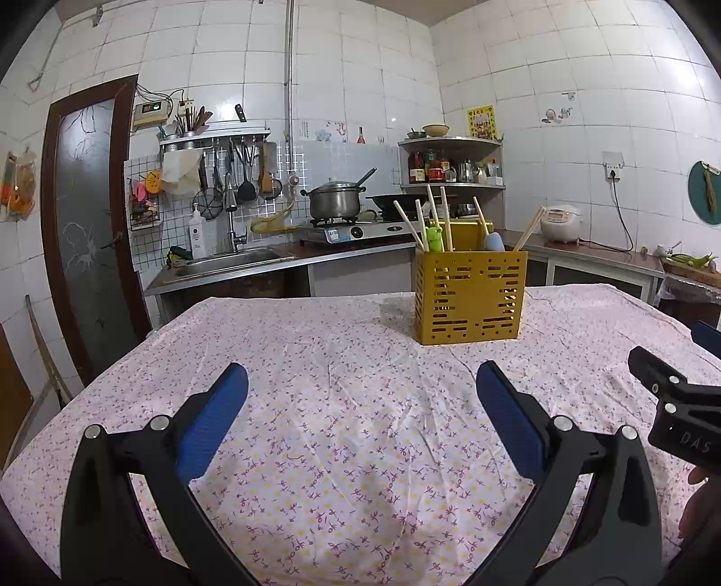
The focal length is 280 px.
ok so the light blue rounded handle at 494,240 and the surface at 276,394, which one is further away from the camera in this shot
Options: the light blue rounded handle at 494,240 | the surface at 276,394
the light blue rounded handle at 494,240

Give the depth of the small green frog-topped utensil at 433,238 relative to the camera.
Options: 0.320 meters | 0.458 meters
0.320 meters

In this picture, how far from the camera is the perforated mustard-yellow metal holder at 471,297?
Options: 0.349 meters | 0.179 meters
0.349 meters

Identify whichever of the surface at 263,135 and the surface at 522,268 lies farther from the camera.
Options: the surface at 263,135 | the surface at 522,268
the surface at 263,135

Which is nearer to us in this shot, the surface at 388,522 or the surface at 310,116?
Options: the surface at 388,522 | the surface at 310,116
the surface at 388,522

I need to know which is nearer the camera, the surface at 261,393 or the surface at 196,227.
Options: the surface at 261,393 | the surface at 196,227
the surface at 261,393

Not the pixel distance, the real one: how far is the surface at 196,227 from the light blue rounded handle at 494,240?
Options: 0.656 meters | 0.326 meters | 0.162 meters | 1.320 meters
1.320 meters

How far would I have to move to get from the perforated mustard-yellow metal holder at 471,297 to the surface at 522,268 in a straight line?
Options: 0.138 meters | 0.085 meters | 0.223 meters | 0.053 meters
0.085 meters

